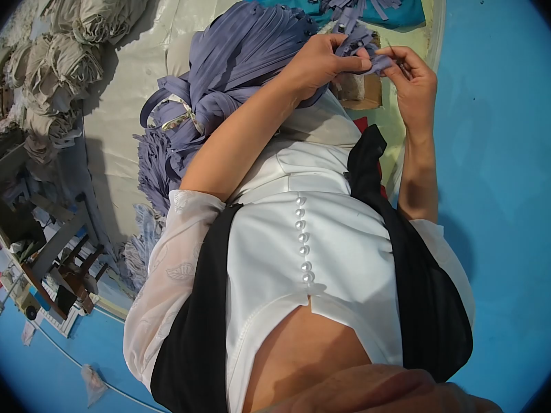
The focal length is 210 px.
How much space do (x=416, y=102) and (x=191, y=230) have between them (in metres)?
0.323

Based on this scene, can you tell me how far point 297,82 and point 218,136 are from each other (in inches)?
4.94

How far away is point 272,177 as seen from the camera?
12.38 inches

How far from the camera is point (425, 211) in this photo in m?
0.301

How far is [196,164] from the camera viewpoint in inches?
11.02

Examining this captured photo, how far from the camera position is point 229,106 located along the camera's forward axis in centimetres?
27.9

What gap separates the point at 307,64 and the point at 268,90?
60 millimetres

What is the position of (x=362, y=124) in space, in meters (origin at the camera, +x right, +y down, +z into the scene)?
(0.217, -0.203, 0.468)

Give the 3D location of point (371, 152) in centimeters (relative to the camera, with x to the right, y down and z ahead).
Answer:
(18.1, -10.2, 36.4)

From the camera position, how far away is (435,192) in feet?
0.924

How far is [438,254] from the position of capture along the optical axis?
0.767 ft

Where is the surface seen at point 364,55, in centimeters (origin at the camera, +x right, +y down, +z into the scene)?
(12.4, -21.0, 22.1)

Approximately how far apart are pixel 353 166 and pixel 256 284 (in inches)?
9.97

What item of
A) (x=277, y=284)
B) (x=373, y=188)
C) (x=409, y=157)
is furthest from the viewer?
(x=373, y=188)

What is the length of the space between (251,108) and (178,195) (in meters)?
0.151

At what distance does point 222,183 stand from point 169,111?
0.582ft

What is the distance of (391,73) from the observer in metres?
0.211

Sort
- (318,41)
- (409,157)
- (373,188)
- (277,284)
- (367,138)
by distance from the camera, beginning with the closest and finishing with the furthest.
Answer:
(277,284) < (318,41) < (409,157) < (373,188) < (367,138)

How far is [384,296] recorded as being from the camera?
0.159 meters

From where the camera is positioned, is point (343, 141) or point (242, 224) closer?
point (242, 224)

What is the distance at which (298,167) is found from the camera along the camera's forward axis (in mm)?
307

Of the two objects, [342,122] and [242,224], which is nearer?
[242,224]
